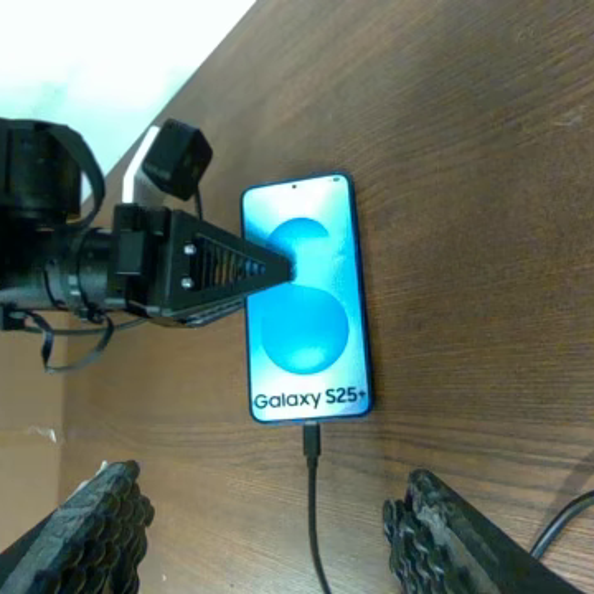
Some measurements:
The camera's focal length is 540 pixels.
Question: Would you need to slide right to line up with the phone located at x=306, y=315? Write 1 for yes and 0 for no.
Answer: 1

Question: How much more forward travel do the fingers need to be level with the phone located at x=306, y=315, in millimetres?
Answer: 235 mm

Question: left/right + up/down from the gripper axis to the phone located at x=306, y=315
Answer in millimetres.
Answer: 19 mm to the right, 83 mm down

